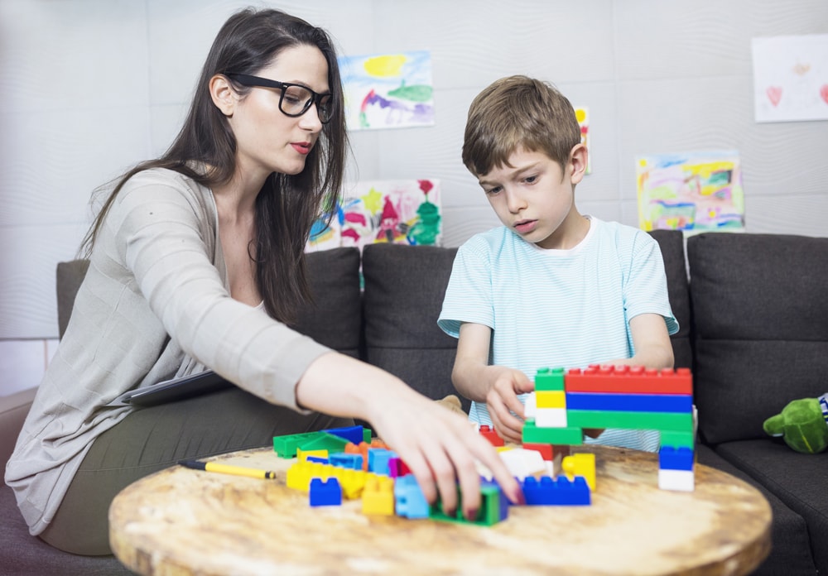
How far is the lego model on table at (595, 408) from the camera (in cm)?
89.1
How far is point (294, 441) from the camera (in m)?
1.103
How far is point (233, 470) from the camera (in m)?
0.986
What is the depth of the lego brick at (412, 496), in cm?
80.1
